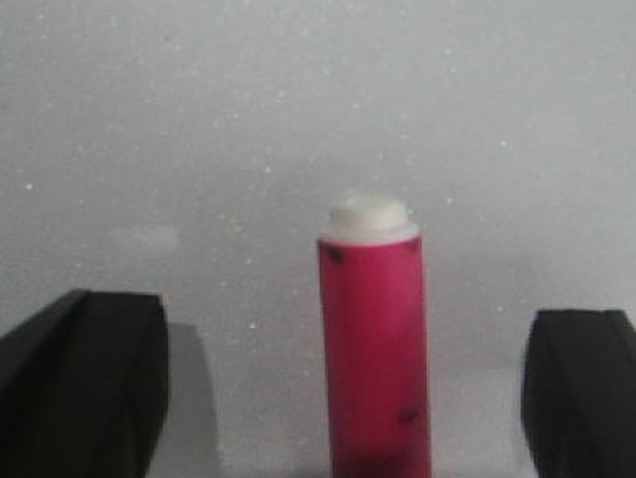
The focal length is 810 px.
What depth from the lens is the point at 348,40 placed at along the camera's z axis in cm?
13.2

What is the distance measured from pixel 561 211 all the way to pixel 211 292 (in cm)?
6.0

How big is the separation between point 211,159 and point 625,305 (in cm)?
7.4

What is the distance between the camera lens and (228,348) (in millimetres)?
139

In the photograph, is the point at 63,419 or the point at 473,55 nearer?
the point at 63,419

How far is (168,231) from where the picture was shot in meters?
0.137

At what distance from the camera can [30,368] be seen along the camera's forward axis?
93mm

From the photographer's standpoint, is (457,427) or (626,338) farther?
(457,427)

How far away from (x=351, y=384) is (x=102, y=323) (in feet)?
0.126

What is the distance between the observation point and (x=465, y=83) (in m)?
0.132

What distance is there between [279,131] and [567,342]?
5.8 cm

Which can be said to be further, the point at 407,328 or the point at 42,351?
the point at 407,328

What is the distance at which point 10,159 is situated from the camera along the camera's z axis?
0.136 metres

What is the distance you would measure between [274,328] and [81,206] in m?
0.038

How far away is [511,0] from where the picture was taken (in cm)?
13.0

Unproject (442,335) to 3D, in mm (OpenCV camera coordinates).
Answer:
(21, 16, 138)

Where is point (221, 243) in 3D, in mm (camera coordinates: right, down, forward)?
(-16, 1, 137)

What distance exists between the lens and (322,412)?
14.0 cm

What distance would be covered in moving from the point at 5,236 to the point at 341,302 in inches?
2.29

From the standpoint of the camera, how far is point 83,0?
13.2 cm

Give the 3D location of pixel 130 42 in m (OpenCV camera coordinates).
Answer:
(-0.031, -0.032, 0.133)
